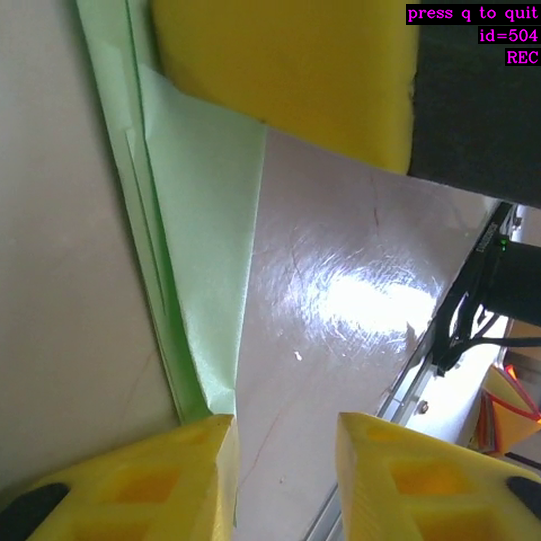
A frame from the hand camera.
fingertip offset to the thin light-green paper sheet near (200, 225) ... Left by 18 mm / up by 41 mm / forward by 16 mm.
